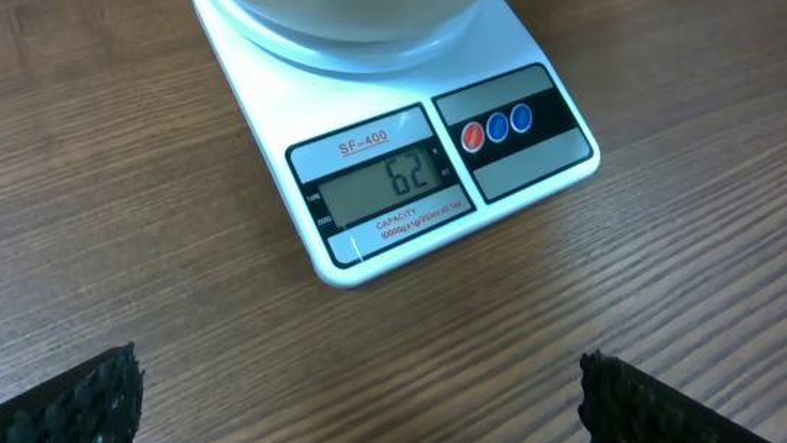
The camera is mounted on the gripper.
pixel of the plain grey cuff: Not visible
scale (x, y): [400, 165]
